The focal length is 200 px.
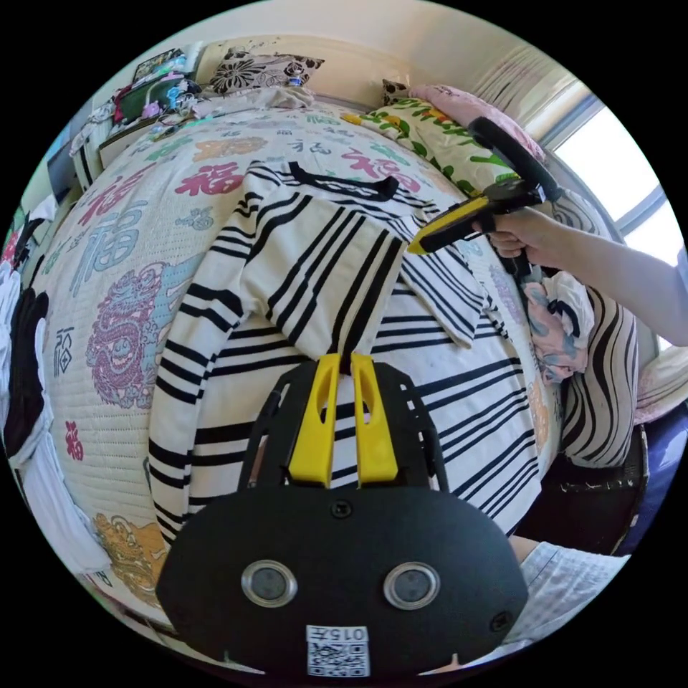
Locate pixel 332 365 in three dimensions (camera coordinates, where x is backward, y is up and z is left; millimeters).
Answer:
(-112, -9, 9)

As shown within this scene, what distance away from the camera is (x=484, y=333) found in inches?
11.77

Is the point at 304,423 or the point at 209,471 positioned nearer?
the point at 304,423

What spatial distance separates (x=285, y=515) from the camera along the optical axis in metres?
0.042

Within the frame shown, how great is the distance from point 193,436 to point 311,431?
0.141m

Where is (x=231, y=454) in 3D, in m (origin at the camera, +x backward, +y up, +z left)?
(-0.144, -0.091, 0.103)

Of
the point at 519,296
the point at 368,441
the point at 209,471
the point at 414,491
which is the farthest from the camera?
the point at 519,296

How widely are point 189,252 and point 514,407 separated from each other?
1.842ft

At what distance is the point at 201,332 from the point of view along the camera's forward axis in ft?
0.516

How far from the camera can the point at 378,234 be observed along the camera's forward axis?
255 mm

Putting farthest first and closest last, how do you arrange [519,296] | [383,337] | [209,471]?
1. [519,296]
2. [383,337]
3. [209,471]

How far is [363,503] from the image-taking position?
47mm

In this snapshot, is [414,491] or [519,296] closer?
[414,491]

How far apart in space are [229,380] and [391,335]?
0.177 metres

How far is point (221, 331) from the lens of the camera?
0.554ft

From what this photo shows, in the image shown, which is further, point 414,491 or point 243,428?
point 243,428

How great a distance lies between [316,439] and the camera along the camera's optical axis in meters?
0.072

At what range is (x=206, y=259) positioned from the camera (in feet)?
0.594

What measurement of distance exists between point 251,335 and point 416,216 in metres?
0.380

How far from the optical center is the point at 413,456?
0.064 meters

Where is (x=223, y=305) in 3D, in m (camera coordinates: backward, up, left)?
(-0.173, 0.044, 0.123)

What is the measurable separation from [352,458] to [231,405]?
11.8 cm

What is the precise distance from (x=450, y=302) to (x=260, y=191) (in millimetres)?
324
